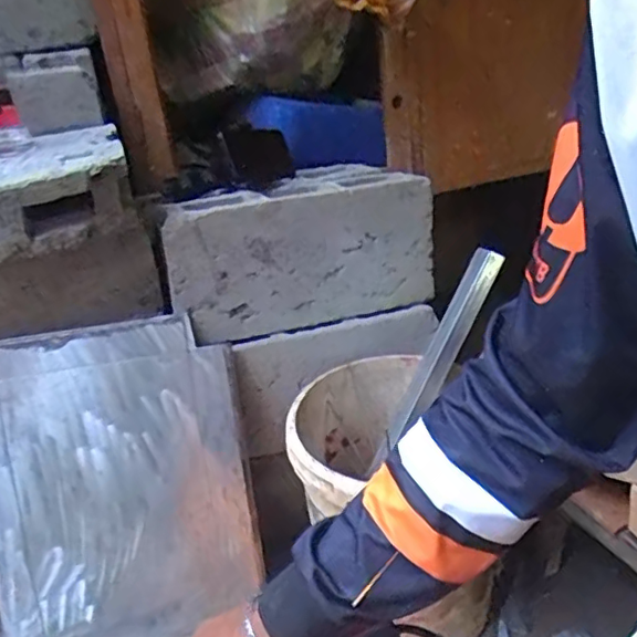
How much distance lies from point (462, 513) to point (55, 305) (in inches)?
26.43

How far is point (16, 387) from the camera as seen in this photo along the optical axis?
0.838 meters

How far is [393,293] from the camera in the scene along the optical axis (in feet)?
3.177

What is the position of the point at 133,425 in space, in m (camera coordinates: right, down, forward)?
(-0.257, 0.148, 0.869)

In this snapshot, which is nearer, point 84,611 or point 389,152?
point 84,611

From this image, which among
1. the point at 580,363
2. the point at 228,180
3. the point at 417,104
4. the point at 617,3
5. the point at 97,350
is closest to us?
the point at 617,3

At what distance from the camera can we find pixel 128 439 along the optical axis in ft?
2.855

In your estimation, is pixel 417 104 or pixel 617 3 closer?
pixel 617 3

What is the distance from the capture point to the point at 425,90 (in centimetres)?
112.9

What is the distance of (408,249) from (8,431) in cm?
62.1

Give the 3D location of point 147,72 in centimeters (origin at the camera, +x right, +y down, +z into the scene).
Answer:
(-26.5, -38.2, 97.4)

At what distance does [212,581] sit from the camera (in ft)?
3.021

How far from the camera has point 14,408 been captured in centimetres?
84.1

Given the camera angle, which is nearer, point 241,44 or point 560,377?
point 560,377

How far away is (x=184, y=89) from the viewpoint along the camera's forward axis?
108.7 cm

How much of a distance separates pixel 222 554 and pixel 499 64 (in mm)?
991

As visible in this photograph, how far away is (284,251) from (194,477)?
1.131 ft

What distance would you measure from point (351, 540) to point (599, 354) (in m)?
0.212

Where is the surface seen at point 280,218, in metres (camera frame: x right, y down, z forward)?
(-0.053, -0.139, 0.871)

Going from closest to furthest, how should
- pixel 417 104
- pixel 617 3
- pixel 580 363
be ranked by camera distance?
1. pixel 617 3
2. pixel 580 363
3. pixel 417 104

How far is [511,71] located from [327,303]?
62.9 cm

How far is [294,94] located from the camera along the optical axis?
1087 mm

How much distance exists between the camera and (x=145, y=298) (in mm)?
929
